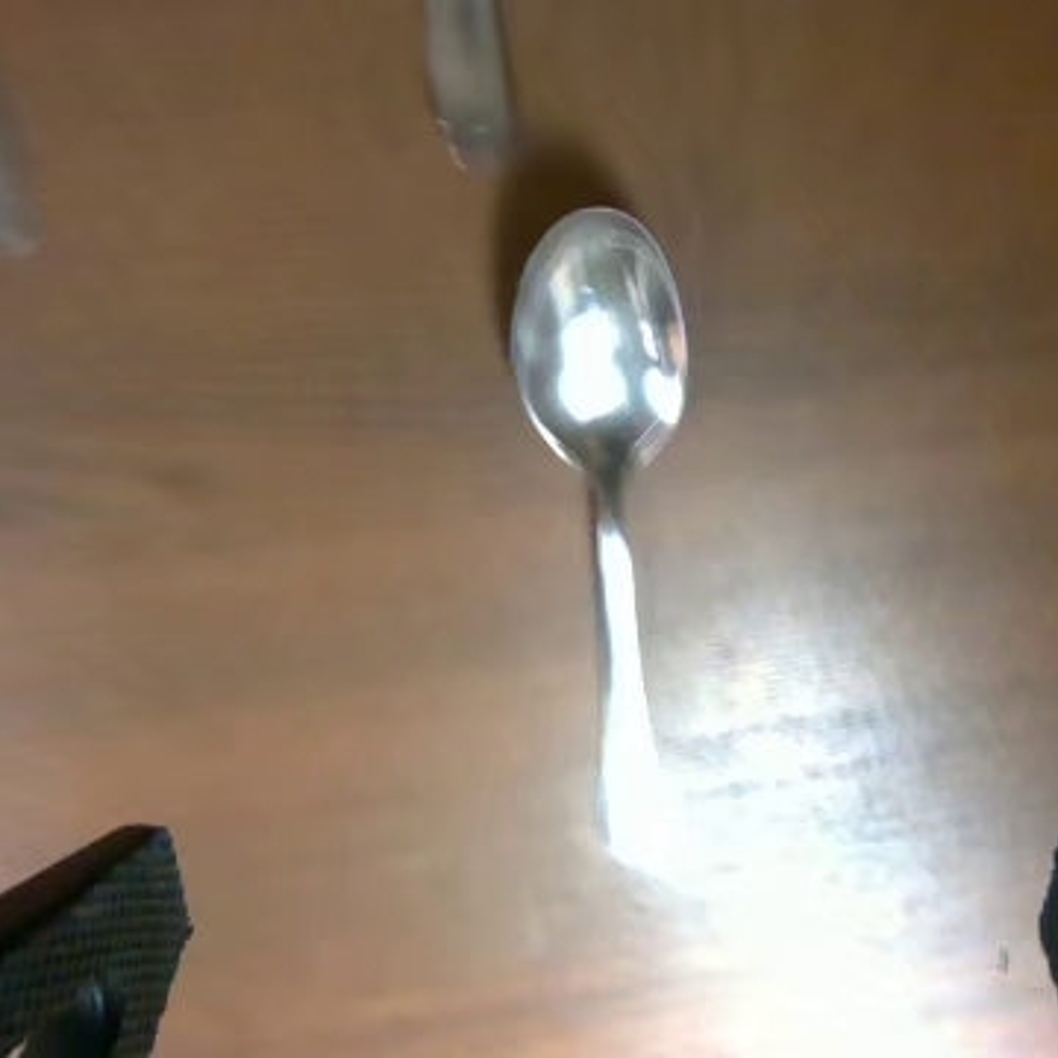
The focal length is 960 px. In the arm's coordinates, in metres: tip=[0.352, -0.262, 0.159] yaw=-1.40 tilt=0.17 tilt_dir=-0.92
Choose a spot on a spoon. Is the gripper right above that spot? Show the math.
Spoon: pixel (601, 348)
Where the gripper would land: (512, 445)
Offset right in the image: about 0.023 m
Offset up in the image: about 0.026 m
Image right, in the arm's axes = (cos(yaw), sin(yaw)) = (cos(-1.40), sin(-1.40)) = (0.170, -0.985)
Image up, in the arm's axes = (-sin(yaw), cos(yaw)) = (0.985, 0.170)
Move = offset right * image right + offset up * image up = 0.023 * (0.170, -0.985) + 0.026 * (0.985, 0.170) = (0.030, -0.018) m
Target = tip + move = (0.352, -0.262) + (0.030, -0.018) = (0.382, -0.280) m
Distance to move = sqrt(0.030^2 + (-0.018)^2) = 0.035 m
Lined up (within 0.02 m)? 0.035 >= 0.02, so no
